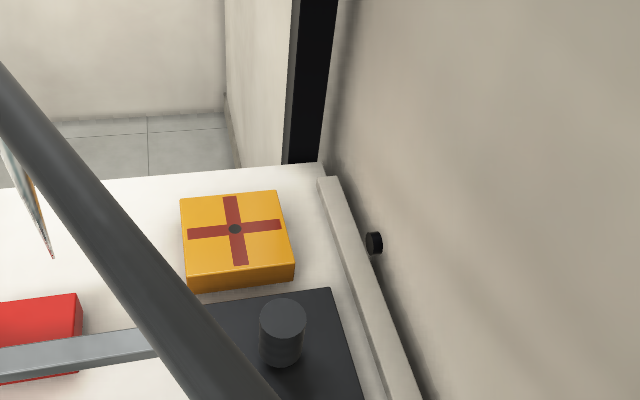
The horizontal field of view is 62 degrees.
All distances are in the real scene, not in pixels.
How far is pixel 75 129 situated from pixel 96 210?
1905 millimetres

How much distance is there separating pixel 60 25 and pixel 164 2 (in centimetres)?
33.3

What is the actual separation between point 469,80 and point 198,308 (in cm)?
24.0

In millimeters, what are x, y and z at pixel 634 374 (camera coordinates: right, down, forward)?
(138, 76, 234)

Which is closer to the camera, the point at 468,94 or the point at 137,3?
the point at 468,94

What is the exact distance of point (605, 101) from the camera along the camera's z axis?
0.770ft

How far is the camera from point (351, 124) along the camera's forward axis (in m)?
0.59

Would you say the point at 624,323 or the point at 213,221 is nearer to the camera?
the point at 624,323

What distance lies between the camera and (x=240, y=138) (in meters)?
1.71

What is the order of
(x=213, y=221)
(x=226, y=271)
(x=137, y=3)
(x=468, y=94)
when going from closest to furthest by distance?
(x=468, y=94) → (x=226, y=271) → (x=213, y=221) → (x=137, y=3)

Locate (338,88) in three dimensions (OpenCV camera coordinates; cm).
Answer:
(2.1, -12.9, 62.0)

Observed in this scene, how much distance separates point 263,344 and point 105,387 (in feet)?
0.44

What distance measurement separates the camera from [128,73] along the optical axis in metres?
1.87

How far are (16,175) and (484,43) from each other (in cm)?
29.4

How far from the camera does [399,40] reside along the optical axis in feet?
1.44

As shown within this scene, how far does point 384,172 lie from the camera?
50.3cm

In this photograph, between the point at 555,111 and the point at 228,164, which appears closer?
the point at 555,111

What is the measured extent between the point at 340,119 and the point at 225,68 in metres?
1.42

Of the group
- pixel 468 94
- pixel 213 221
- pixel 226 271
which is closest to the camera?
pixel 468 94

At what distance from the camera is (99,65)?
5.971 ft

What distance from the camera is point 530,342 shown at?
30.6 cm

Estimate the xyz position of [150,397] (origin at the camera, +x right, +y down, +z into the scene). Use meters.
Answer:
(-0.135, 0.157, 0.425)

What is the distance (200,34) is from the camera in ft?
6.00
